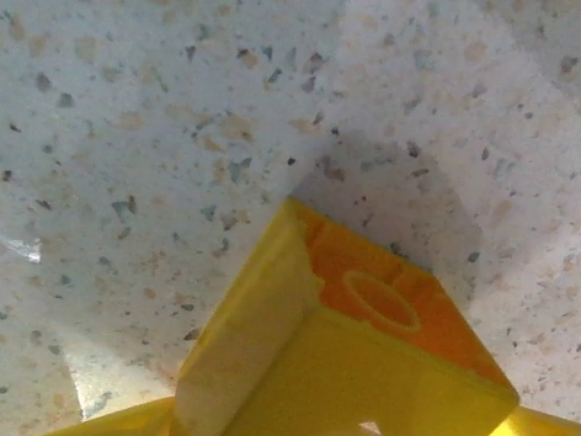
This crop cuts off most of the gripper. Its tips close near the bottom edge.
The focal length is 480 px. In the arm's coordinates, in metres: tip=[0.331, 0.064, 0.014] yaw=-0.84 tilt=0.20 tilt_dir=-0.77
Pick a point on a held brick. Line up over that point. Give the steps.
Held brick: pixel (308, 435)
Spot straight below the gripper: (337, 426)
Gap right in the picture ~ -0.008 m
Gap up in the picture ~ 0.021 m
Picture right, in the arm's axes = (cos(yaw), sin(yaw)) = (cos(-0.84), sin(-0.84)) = (0.667, -0.745)
Picture up, in the arm's axes = (-sin(yaw), cos(yaw)) = (0.745, 0.667)
Move = gap right * picture right + gap up * picture up = -0.008 * (0.667, -0.745) + 0.021 * (0.745, 0.667) = (0.010, 0.020) m
Goal = tip + move = (0.331, 0.064) + (0.010, 0.020) = (0.341, 0.084) m
Length of the move = sqrt(0.010**2 + 0.020**2) = 0.022 m
Lined up to begin with (within 0.02 m)? 0.022 >= 0.02, so no
